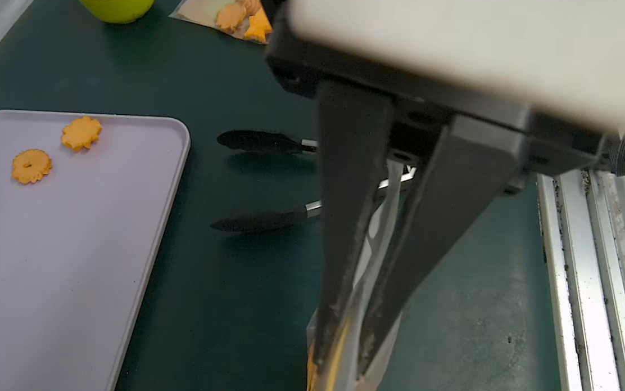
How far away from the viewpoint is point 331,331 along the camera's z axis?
0.362 feet

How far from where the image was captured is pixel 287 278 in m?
0.347

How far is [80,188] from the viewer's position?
1.367ft

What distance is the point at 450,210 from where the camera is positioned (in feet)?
0.315

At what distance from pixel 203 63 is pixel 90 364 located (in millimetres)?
357

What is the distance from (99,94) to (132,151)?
113mm

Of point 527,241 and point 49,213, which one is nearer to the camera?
point 527,241

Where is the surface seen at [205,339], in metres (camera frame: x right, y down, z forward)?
(-0.093, 0.118, 0.321)

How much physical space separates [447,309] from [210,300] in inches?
8.36

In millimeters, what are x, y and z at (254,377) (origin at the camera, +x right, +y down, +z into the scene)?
(-48, 141, 301)

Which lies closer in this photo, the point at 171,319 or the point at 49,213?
the point at 171,319

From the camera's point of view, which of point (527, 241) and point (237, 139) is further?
point (237, 139)

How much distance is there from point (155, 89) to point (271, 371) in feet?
1.181

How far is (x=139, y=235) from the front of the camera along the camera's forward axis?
15.00 inches

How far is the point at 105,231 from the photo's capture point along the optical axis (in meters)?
0.386

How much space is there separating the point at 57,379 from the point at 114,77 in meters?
0.350

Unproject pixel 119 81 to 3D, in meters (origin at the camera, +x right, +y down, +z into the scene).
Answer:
(-0.245, -0.133, 0.508)

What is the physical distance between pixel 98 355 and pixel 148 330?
0.143ft

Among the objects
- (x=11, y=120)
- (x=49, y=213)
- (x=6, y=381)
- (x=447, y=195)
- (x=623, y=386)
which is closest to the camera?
(x=447, y=195)

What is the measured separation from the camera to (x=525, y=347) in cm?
30.1

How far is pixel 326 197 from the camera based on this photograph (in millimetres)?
112

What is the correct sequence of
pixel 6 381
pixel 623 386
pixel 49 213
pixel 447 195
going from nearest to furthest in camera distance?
pixel 447 195 → pixel 623 386 → pixel 6 381 → pixel 49 213

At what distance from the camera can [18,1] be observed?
0.617m
